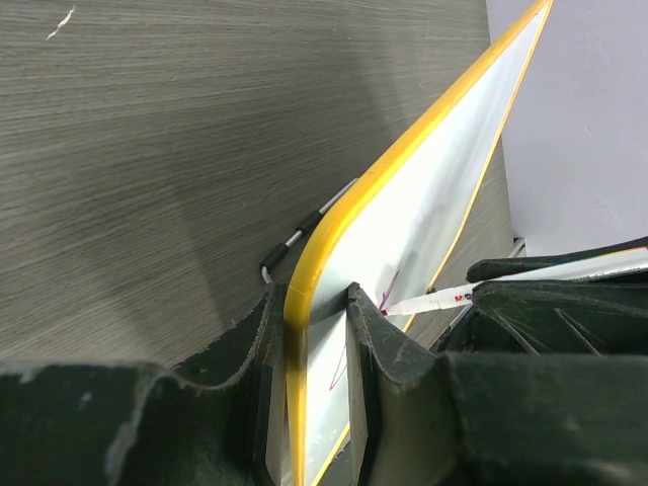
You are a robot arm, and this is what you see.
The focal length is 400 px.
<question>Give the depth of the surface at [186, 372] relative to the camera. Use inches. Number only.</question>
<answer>2.8</answer>
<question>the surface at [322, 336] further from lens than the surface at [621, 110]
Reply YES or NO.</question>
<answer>NO</answer>
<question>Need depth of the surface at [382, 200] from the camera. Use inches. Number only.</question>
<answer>5.1</answer>
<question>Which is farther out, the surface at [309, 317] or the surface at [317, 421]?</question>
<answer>surface at [317, 421]</answer>
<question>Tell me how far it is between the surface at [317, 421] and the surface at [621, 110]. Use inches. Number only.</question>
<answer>27.3</answer>
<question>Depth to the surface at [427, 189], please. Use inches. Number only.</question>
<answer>7.5</answer>
